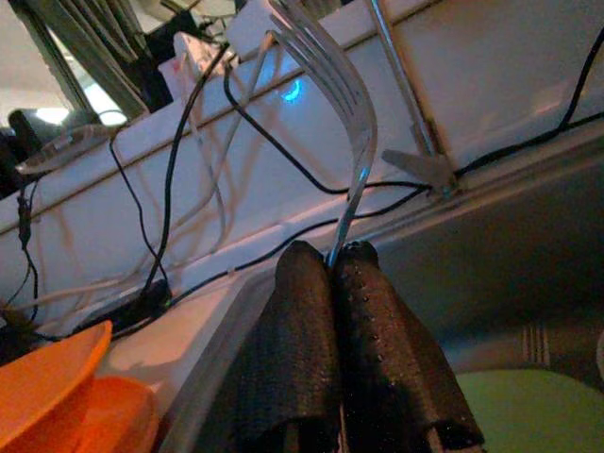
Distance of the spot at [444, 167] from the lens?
about 15.1 in

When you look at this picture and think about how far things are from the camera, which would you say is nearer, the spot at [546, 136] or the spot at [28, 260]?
the spot at [546, 136]

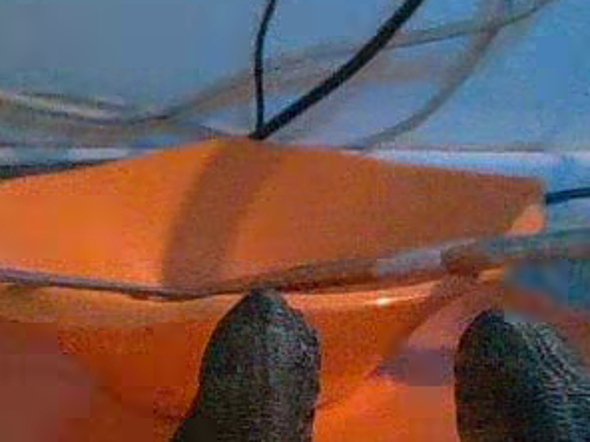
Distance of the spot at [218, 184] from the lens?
about 13.9 in

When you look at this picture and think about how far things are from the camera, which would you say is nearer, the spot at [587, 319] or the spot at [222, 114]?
the spot at [587, 319]

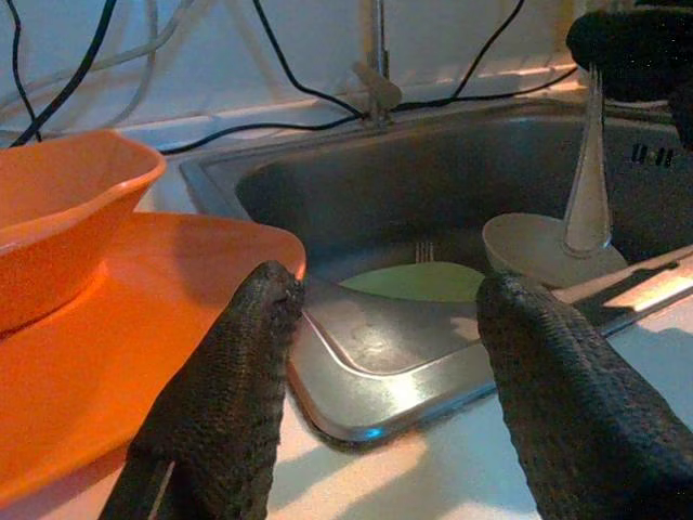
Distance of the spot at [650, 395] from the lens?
about 2.4 in

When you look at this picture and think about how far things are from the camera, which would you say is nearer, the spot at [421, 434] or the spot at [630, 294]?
the spot at [421, 434]

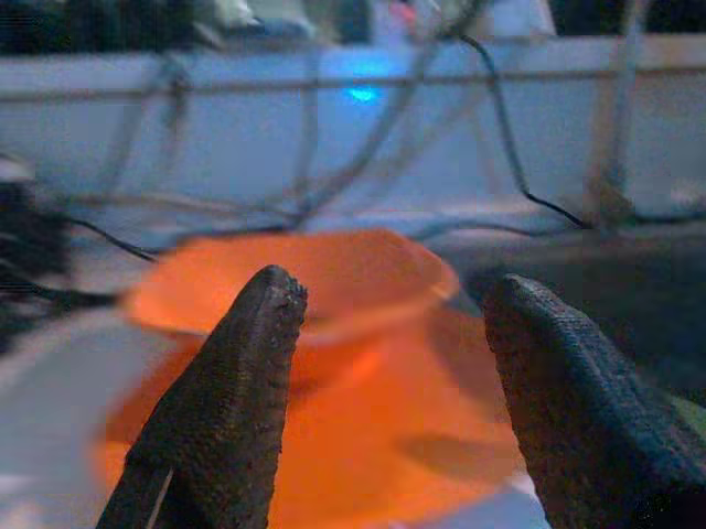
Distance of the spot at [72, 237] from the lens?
about 21.4 in

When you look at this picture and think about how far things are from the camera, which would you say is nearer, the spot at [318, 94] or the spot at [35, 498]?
the spot at [35, 498]

